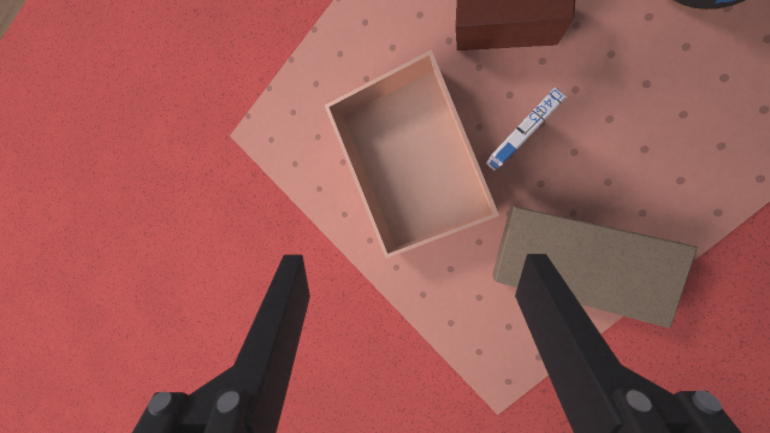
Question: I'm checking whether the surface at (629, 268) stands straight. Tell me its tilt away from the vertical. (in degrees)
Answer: 90 deg.

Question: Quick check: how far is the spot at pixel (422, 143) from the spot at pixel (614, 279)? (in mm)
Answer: 139 mm.

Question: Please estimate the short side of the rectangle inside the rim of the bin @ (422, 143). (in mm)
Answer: 68 mm.

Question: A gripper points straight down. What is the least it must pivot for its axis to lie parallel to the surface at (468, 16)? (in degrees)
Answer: 90 deg.

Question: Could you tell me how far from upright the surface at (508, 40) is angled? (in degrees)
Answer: 0 deg.

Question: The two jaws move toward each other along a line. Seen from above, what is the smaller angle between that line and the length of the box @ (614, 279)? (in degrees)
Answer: 13 deg.

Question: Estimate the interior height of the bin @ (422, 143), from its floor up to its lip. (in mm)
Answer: 26 mm.

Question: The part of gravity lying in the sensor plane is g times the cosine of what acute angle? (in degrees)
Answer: 76 deg.

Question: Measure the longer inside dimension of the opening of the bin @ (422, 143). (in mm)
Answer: 100 mm.

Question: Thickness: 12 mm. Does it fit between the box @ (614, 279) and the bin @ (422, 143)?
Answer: No.

